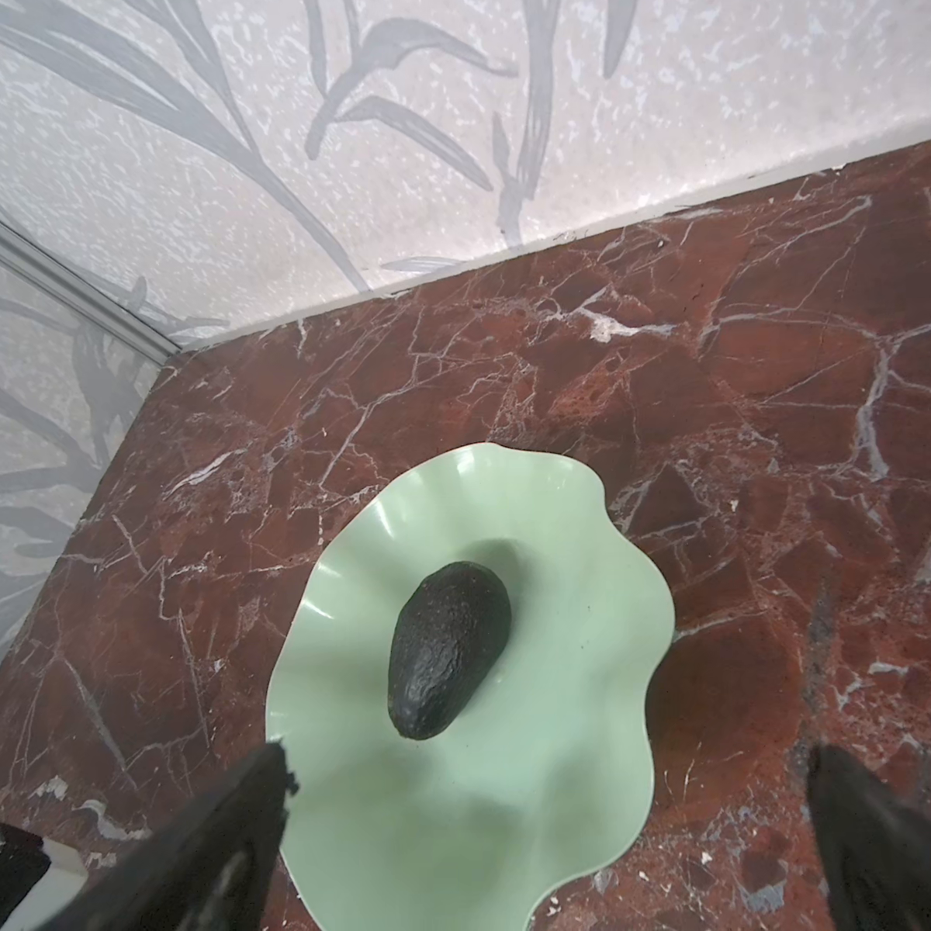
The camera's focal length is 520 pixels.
Relative to the end effector, the untouched avocado @ (452, 628) falls on the left.
The arm's lateral step to align the jaws with the pale green fruit bowl @ (437, 832) is 49 millimeters to the left.
Along the gripper's pointing direction, the pale green fruit bowl @ (437, 832) lies ahead of the fingertips by 97 millimeters.
Looking down the gripper's axis, the fingertips are behind the untouched avocado @ (452, 628) by 148 millimeters.
